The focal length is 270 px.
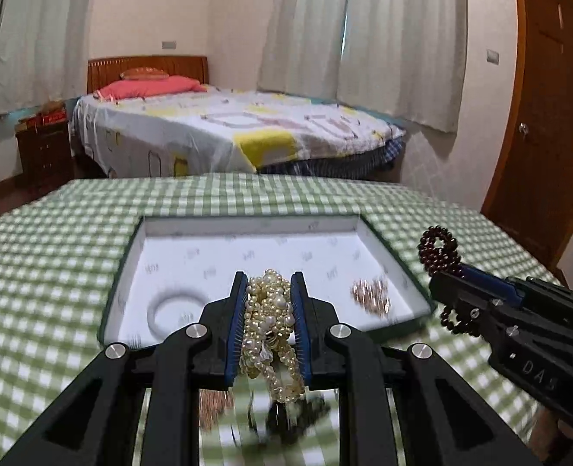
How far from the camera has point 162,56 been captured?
6.541 feet

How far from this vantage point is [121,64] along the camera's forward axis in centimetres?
169.3

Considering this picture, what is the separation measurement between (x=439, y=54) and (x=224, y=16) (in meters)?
2.197

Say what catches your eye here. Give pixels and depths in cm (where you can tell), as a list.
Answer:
- green checked cloth [32,282]
- white bangle [177,310]
- wooden door [549,108]
- nightstand [45,148]: 125.9 cm
- shallow white tray [226,247]: 35.0 cm
- bed [226,130]: 66.1 cm

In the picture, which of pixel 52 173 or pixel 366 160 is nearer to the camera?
pixel 366 160

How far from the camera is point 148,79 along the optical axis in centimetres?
170.9

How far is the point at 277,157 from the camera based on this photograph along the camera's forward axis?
0.711 metres

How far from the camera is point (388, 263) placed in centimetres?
34.0

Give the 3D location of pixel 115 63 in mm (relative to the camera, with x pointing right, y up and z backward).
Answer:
(-1510, 1493, -1639)

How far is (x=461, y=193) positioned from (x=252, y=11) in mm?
2419

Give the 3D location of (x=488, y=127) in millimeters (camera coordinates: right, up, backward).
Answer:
(1311, 635, -1239)

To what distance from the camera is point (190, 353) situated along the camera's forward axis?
69 mm

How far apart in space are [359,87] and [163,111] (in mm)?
1344

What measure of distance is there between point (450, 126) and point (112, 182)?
70.03 inches

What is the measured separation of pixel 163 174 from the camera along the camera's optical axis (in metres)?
0.819

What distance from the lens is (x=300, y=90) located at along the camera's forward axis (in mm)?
1881

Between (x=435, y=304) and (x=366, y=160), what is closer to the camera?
(x=435, y=304)

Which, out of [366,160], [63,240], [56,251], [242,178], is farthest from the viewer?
[366,160]
